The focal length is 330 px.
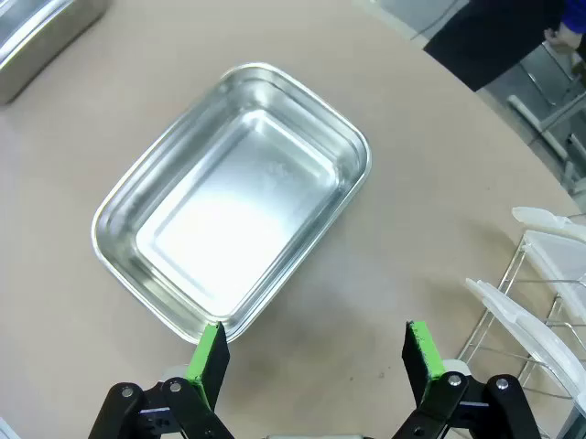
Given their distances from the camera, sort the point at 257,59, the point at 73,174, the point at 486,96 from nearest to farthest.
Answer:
the point at 73,174
the point at 257,59
the point at 486,96

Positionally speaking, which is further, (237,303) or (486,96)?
(486,96)

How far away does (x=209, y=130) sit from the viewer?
25.2cm

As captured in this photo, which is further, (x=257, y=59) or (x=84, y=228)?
(x=257, y=59)

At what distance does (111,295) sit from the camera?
24.3 cm

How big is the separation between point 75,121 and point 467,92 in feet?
1.35

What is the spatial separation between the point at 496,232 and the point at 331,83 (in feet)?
0.71

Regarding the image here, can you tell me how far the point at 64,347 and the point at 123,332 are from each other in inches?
2.54

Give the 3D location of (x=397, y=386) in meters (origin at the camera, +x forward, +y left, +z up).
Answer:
(0.253, -0.089, -0.135)

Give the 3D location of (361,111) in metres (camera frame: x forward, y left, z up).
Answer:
(0.293, -0.063, 0.110)

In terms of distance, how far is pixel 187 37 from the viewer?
0.29m

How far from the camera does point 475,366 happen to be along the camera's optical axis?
263 mm

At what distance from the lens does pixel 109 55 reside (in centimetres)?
27.9

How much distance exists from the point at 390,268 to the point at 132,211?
21.3 centimetres

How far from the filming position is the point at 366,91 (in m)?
0.30

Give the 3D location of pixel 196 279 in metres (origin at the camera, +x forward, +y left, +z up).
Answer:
(0.252, 0.076, -0.040)

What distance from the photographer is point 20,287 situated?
0.23 meters

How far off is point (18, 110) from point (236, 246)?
0.967 ft

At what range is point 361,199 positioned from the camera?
278 millimetres

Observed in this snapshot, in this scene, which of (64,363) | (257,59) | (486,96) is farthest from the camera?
(486,96)

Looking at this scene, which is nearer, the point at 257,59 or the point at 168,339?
the point at 168,339

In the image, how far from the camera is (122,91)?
273 mm

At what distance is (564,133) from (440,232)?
75.41 inches
